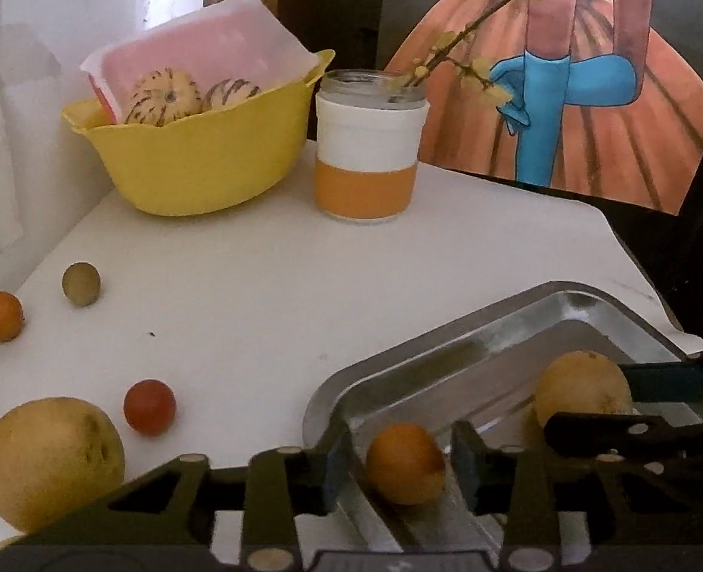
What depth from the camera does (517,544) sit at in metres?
0.06

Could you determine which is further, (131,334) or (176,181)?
(176,181)

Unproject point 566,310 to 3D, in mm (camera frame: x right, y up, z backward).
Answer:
(130, -13, -246)

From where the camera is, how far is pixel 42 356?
0.682 feet

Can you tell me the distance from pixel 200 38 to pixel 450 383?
0.30 m

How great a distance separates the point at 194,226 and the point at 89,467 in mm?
232

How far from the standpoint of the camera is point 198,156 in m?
0.27

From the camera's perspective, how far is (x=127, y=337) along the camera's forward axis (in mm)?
227

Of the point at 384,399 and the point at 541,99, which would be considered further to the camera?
the point at 541,99

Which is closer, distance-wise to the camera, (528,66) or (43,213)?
(43,213)

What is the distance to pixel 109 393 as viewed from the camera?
194mm

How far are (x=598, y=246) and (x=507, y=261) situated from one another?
0.11 m

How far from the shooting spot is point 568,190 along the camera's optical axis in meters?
0.68

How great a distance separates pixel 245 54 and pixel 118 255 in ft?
0.59

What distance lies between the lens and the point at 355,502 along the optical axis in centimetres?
14.8

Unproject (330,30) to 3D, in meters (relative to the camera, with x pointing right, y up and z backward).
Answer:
(-0.040, 0.374, -0.571)

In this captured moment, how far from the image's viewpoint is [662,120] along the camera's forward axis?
56.9cm

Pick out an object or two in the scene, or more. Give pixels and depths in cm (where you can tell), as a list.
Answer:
- red ball (149, 406): 17.2 cm
- small orange ball (3, 316)
- white-and-orange jar (367, 147): 29.9 cm
- olive ball (81, 283): 23.8 cm
- yellow bowl (199, 160): 27.6 cm
- large yellow fruit (50, 461): 11.2 cm
